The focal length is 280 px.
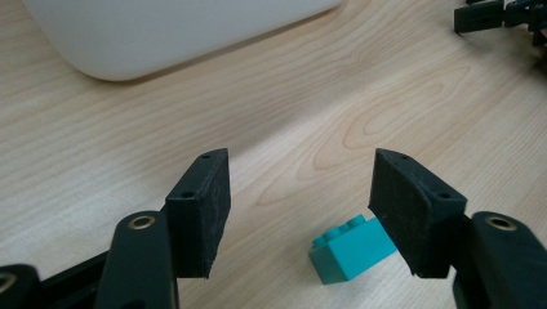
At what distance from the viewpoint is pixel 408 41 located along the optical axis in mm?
268

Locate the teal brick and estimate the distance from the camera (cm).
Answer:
(351,247), 13.3 cm

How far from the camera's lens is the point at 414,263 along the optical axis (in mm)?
76

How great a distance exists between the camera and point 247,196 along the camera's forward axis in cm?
16.6

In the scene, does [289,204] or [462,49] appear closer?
[289,204]

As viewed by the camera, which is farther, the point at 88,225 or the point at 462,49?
the point at 462,49

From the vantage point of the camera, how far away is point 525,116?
25.2 centimetres

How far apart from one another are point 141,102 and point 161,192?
0.06 meters

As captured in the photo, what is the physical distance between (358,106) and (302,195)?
8.9 cm

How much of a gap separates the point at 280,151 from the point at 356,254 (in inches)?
3.15

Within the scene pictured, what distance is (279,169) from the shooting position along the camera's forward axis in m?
0.18

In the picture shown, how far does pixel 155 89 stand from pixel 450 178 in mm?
217

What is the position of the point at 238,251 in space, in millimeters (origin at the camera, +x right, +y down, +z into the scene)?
(-19, 52, 151)

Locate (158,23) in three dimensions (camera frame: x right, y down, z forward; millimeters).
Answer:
(-64, -73, 154)

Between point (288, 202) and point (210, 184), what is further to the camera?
point (288, 202)

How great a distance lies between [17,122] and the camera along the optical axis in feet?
0.52

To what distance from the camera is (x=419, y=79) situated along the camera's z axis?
0.25 m

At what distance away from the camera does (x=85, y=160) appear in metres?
0.16
